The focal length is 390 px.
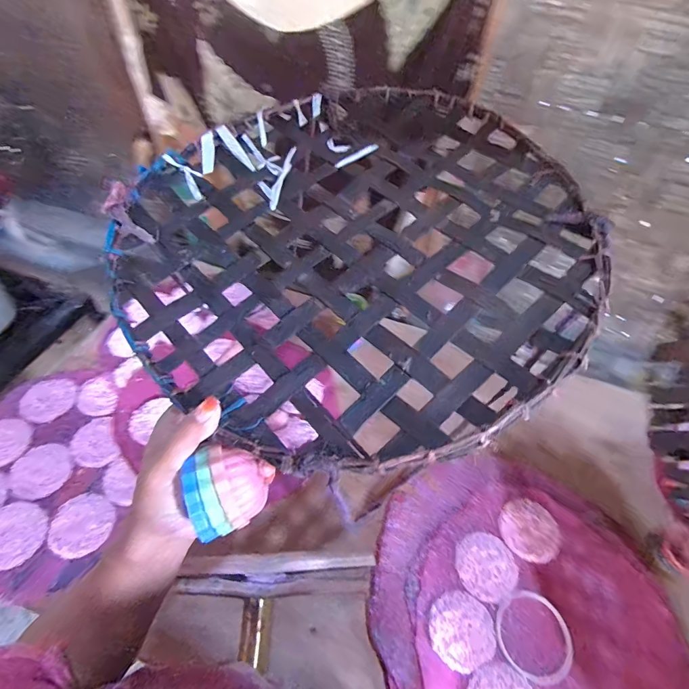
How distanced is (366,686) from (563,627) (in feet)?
0.832

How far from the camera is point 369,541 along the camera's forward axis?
55.2cm

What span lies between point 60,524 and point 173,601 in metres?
0.196

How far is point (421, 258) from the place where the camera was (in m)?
0.303

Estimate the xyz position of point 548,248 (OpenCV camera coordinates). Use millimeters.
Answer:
(152, -72, 291)

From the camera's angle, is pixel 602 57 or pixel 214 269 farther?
pixel 602 57

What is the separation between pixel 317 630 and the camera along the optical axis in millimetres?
493

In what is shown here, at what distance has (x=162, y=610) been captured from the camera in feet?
1.590

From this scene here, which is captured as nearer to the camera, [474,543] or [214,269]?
[214,269]

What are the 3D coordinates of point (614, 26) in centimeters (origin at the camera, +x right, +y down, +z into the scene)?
(35.3, -41.5, 50.9)

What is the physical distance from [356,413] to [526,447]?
20.84 inches

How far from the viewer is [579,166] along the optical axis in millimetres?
638

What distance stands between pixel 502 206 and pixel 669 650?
55.6cm

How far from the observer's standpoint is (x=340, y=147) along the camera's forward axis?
0.389m

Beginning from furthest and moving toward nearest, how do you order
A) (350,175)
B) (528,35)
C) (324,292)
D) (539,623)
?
(528,35) → (539,623) → (350,175) → (324,292)

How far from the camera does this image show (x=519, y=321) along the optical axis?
0.262 meters

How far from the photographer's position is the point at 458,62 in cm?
49.5

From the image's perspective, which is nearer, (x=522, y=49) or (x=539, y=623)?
(x=539, y=623)

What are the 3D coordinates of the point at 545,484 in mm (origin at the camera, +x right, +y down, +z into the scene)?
(306, 212, 592)

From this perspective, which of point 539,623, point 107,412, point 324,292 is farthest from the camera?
point 107,412

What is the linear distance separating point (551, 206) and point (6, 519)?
75.6 centimetres

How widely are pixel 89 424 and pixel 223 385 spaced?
1.606 ft

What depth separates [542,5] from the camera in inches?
20.34
